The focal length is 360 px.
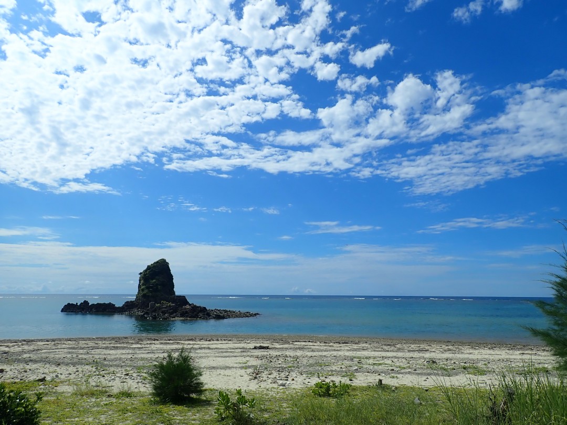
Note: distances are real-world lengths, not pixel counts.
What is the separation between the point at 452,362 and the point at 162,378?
16.6m

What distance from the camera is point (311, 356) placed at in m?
24.0

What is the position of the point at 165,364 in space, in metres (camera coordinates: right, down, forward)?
(-3.95, 5.09, 12.14)

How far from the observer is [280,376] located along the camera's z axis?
1627cm

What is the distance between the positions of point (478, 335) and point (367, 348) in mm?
22316

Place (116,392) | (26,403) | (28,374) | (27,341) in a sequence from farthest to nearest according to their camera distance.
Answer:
(27,341) → (28,374) → (116,392) → (26,403)

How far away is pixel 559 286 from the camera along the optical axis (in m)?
9.11

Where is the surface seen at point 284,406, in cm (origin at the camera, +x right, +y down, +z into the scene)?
(4, 571, 1068)

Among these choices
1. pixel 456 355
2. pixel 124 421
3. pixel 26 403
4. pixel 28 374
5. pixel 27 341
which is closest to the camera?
pixel 26 403

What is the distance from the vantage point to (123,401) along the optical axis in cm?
1120

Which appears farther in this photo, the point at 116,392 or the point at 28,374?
the point at 28,374

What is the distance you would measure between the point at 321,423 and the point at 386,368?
39.6 feet

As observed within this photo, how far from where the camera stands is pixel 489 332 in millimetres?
46750

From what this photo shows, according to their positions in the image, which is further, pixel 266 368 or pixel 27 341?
pixel 27 341

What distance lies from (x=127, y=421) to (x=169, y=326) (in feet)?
173

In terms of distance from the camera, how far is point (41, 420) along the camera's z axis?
8.84m

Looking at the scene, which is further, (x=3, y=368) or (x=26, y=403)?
(x=3, y=368)

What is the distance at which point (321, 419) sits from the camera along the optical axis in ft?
27.5

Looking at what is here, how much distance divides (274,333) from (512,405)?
4229 centimetres

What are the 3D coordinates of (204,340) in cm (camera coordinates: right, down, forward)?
(-765, 1237, 3519)

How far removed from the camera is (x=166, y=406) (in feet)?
35.4

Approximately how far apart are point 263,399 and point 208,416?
2.27m

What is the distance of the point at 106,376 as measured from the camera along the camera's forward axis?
53.5 feet
